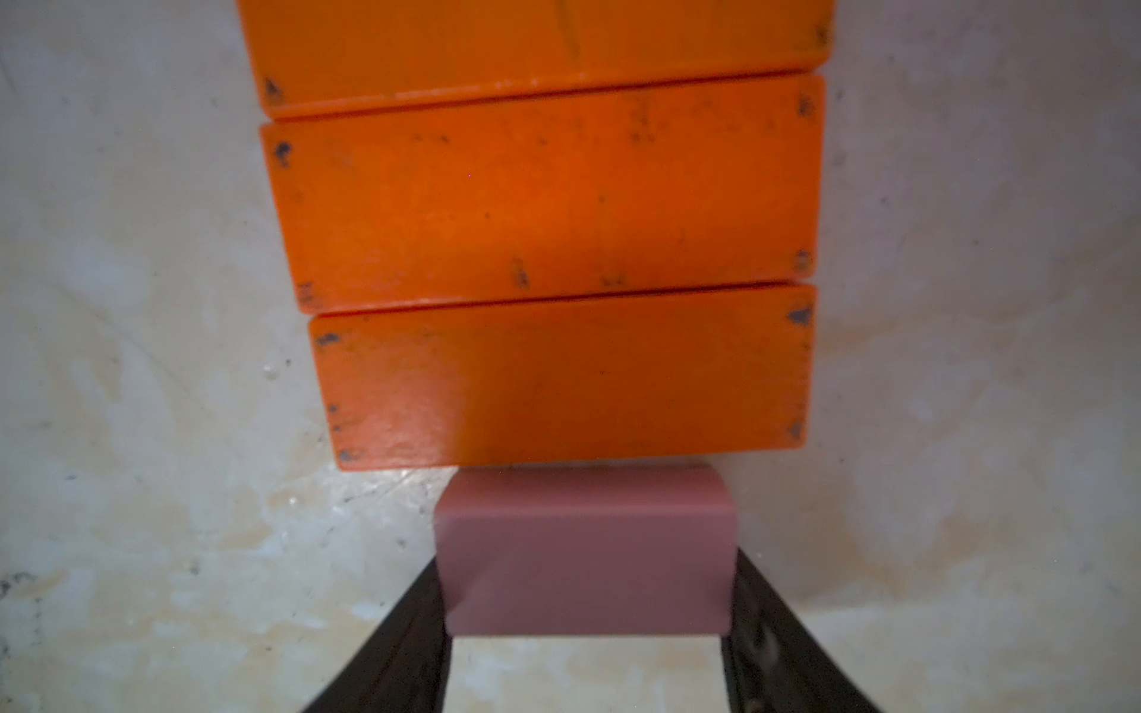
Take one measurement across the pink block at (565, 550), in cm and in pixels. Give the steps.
Actual size ≈ 5.9 cm
Endpoints: (437, 551), (736, 550)
Size in pixels = √((736 - 437)² + (551 - 550)²) = 299 px
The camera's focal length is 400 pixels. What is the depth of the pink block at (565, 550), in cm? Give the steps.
Distance from the camera = focal length × actual size / size in pixels = 400 × 5.9 / 299 = 7.9 cm
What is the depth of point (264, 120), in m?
0.078
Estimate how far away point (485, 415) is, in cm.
7.6
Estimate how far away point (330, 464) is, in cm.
9.3
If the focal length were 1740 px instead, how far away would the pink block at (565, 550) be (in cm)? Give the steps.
Distance from the camera = focal length × actual size / size in pixels = 1740 × 5.9 / 299 = 34.3 cm
